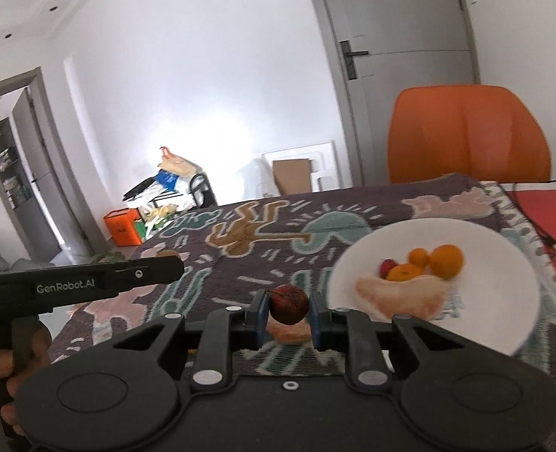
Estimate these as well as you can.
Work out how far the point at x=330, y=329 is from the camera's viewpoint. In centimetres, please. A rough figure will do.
Estimated at 9 centimetres.
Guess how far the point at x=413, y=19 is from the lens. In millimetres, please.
The point at x=413, y=19 sits about 1109 millimetres away.
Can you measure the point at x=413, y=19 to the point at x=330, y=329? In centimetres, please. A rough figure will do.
I'd say 172 centimetres.
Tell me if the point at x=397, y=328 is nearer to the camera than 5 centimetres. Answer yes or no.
No.
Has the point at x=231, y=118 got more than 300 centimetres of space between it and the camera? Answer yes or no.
No.
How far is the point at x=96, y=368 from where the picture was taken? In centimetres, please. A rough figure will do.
Roughly 5 centimetres.
